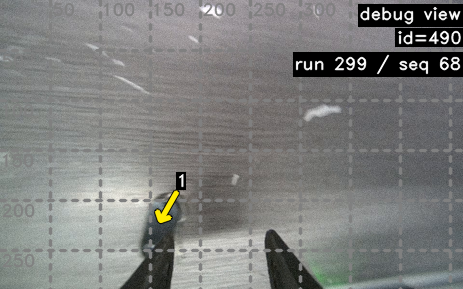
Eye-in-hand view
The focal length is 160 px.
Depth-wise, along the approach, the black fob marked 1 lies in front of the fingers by 2.3 centimeters.
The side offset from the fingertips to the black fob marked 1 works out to 4.4 centimeters left.
